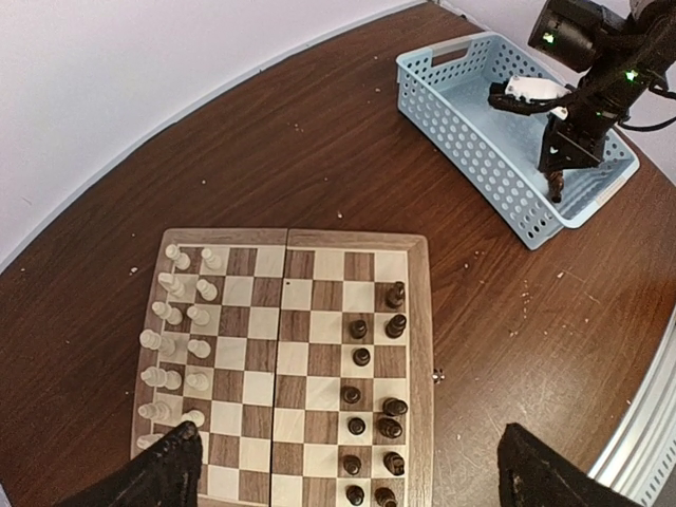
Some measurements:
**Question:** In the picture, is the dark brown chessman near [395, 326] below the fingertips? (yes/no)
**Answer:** No.

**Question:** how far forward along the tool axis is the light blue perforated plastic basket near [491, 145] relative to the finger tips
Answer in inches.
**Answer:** 11.9 inches ahead.

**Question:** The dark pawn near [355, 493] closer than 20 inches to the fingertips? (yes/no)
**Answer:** yes

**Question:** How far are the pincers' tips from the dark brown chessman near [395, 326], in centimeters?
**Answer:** Close to 20.3 centimeters.

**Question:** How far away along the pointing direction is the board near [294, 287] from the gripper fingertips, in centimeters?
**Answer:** 23.5 centimeters more.

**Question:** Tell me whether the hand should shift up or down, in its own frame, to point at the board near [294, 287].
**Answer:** For pointing at the board near [294, 287], the required vertical shift in the gripper's frame is down.

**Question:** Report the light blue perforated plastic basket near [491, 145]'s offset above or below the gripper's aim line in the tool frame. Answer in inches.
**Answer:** It's 2.4 inches up in the gripper's frame.

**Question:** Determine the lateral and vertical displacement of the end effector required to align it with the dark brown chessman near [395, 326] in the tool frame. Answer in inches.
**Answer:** You'd move 1.5 inches right and 3.2 inches down.

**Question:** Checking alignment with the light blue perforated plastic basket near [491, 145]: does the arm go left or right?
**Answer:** Right, judging by the image.

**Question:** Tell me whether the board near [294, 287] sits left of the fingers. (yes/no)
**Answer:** yes

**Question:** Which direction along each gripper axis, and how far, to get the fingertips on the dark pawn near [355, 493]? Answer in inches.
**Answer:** The gripper should go 0.2 inches right, 7.6 inches down and 3.6 inches forward.

